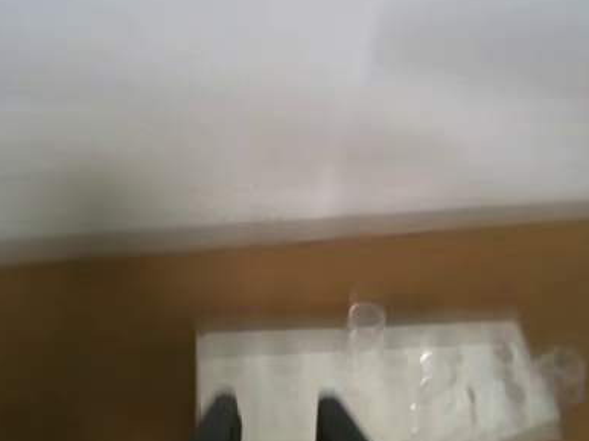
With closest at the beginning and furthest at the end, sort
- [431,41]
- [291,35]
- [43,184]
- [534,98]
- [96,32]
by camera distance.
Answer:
[96,32] < [291,35] < [431,41] < [43,184] < [534,98]

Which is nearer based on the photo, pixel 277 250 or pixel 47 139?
pixel 47 139

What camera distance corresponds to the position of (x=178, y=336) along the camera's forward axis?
0.331 metres

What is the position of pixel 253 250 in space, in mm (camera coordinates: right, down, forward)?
(-32, 23, 382)

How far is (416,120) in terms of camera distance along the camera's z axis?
0.367m

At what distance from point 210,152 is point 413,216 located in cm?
18.5

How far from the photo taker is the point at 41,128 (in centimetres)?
30.6

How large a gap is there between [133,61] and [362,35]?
135 millimetres

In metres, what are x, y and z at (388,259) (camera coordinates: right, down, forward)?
(0.075, 0.031, 0.398)

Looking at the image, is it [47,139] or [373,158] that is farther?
[373,158]

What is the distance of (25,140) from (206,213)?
14.0 centimetres

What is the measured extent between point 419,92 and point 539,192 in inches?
7.95

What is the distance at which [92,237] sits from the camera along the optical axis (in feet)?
1.203

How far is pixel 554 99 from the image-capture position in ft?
1.234

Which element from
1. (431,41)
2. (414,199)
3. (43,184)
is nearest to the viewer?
(431,41)

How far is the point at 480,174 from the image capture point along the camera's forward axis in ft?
1.428

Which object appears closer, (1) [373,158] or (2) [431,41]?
(2) [431,41]

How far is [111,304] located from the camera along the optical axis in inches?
13.27

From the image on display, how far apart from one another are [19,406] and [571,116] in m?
0.445

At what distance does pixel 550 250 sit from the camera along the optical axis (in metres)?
0.430

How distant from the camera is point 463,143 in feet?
1.303

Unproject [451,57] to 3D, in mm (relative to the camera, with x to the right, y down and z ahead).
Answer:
(101, -105, 325)

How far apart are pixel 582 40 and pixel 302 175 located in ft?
0.687
